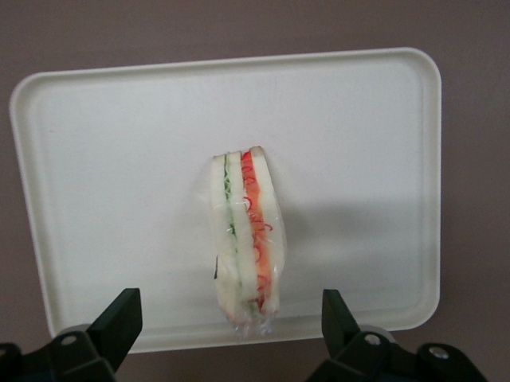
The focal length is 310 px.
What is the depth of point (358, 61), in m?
0.277
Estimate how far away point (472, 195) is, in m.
0.296
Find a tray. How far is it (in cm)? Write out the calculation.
Location: (96, 158)
Endpoints: (28, 217), (439, 187)
Size in the image = √((439 − 28)² + (217 − 187)²) = 412 px
Real size ≈ 38.6 cm
Depth = focal length × real size ÷ size in the image = 310 × 38.6 ÷ 412 = 29.0 cm
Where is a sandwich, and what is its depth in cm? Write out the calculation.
Location: (242, 239)
Endpoints: (214, 239), (284, 235)
Size in the image = √((284 − 214)² + (239 − 235)²) = 70 px
Real size ≈ 5.2 cm
Depth = focal length × real size ÷ size in the image = 310 × 5.2 ÷ 70 = 23.0 cm
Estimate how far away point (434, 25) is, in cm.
27.5
